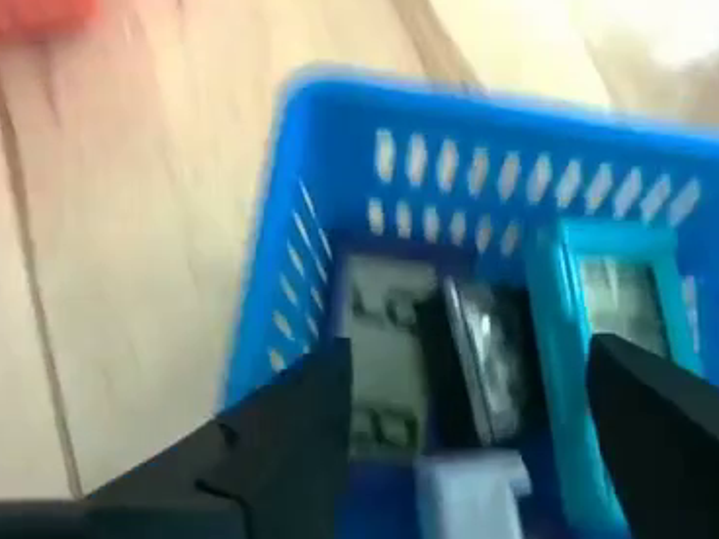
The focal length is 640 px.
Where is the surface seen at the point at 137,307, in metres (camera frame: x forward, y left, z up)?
(0.174, 0.058, -0.010)

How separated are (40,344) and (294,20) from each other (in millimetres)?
120

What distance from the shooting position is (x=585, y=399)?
0.128 m

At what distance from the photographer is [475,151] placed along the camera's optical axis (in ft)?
0.444

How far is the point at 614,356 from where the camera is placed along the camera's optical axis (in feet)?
0.300

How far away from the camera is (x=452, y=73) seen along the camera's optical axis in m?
0.201

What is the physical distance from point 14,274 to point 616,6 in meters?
0.206

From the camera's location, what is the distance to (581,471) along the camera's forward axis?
4.94 inches

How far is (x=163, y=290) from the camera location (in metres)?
0.176

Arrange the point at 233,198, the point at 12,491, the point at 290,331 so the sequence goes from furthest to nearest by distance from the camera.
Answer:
1. the point at 233,198
2. the point at 12,491
3. the point at 290,331

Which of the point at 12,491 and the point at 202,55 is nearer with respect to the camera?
the point at 12,491

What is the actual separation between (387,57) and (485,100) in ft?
0.269

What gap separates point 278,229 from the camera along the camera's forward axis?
12.2 cm

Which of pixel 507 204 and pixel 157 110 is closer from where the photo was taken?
pixel 507 204

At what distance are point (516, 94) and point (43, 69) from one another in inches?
5.58

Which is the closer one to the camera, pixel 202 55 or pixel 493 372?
pixel 493 372

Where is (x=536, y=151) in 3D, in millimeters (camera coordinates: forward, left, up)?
(133, -38, 25)

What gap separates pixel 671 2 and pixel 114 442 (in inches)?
8.88

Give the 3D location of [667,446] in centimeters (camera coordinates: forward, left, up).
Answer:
(7.5, -3.8, -2.2)

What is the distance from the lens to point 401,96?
12.8 centimetres

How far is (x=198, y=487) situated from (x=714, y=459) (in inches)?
2.10

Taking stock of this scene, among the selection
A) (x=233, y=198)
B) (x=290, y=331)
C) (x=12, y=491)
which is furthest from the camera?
(x=233, y=198)

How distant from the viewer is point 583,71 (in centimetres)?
20.4
